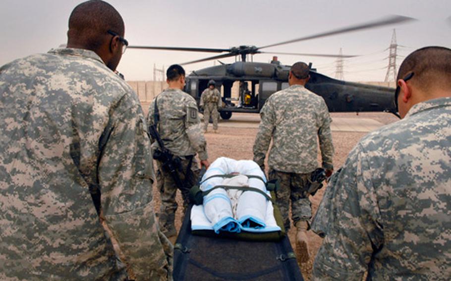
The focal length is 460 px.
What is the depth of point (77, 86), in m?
1.971
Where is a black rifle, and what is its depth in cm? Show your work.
Pixel: (165, 153)
Endpoints: (155, 98), (180, 189)
Size in pixels = √((180 − 155)² + (189 − 98)²) = 94 px
True size ≈ 76.0 cm
Distance from the camera = focal length × true size ÷ size in pixels = 460 × 76.0 ÷ 94 = 371.9 cm
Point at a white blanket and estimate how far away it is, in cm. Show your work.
Pixel: (234, 200)
Endpoints: (200, 185), (280, 228)
Size in pixels = √((280 − 200)² + (228 − 185)²) = 91 px
True size ≈ 57.7 cm
Distance from the camera = focal length × true size ÷ size in pixels = 460 × 57.7 ÷ 91 = 291.7 cm
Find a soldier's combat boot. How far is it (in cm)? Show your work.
Pixel: (302, 242)
Endpoints: (301, 220), (302, 262)
Size in pixels = √((302 − 301)² + (262 − 220)²) = 42 px
True size ≈ 30.9 cm
Distance from the camera = focal length × true size ÷ size in pixels = 460 × 30.9 ÷ 42 = 338.4 cm
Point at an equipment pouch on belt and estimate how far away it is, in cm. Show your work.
Pixel: (316, 180)
Endpoints: (310, 194), (322, 167)
Size in pixels = √((322 − 310)² + (194 − 167)²) = 30 px
True size ≈ 22.2 cm
Distance from the camera = focal length × true size ÷ size in pixels = 460 × 22.2 ÷ 30 = 340.4 cm
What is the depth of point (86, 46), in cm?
210.1
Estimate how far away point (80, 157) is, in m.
1.991
